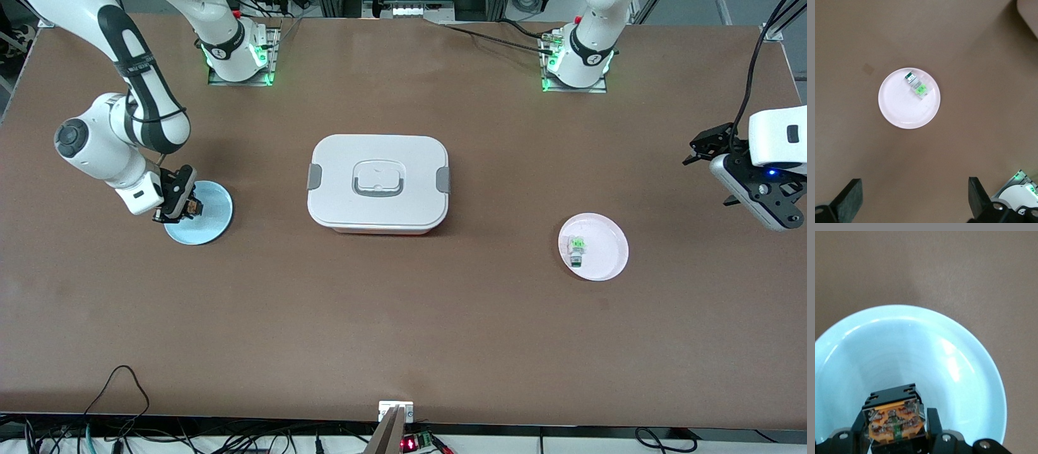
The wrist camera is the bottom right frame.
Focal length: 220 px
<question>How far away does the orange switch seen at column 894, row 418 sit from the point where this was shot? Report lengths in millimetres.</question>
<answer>126</answer>
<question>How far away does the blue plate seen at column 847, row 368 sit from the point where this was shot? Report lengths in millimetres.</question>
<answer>193</answer>
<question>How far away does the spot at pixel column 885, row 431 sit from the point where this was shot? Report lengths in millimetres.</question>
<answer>123</answer>
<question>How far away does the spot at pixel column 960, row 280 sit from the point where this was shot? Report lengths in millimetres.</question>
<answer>201</answer>
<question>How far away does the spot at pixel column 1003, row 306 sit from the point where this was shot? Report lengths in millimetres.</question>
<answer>203</answer>
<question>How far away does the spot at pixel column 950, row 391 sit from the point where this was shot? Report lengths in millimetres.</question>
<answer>197</answer>
